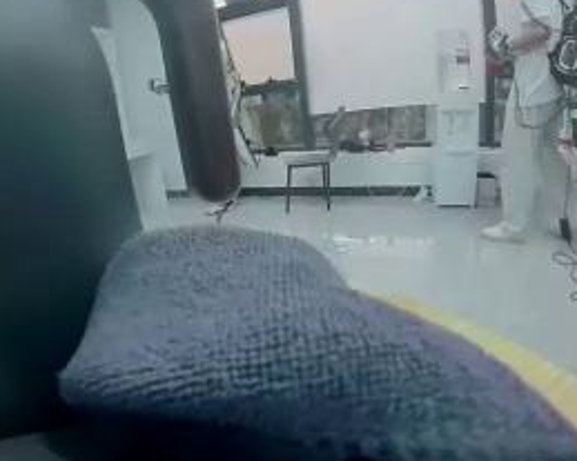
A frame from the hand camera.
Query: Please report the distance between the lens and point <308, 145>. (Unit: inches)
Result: approximately 130.9 in
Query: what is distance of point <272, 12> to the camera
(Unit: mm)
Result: approximately 2950 mm
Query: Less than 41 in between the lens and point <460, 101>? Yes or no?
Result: no
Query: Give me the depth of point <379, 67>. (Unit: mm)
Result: approximately 2857 mm
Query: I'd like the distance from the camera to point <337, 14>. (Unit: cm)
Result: approximately 278.9 cm
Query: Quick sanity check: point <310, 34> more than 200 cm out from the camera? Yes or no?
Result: yes
